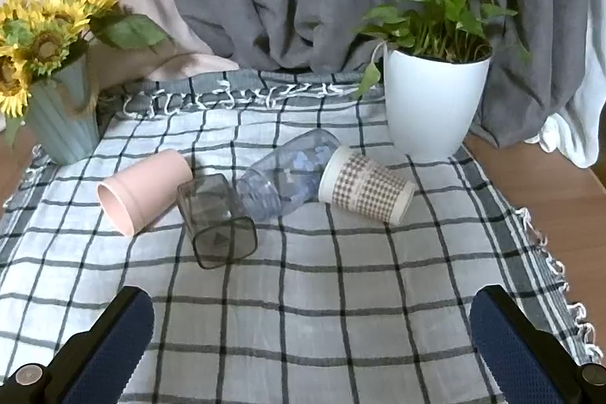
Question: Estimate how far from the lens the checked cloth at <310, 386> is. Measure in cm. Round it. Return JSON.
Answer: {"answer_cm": 31}

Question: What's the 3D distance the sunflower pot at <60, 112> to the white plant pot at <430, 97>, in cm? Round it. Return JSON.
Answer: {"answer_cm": 51}

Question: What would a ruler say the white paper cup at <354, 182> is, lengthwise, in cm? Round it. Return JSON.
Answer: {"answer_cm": 10}

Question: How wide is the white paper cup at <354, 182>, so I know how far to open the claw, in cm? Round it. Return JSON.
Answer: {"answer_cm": 6}

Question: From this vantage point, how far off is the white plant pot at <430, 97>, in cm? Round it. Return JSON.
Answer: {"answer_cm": 46}

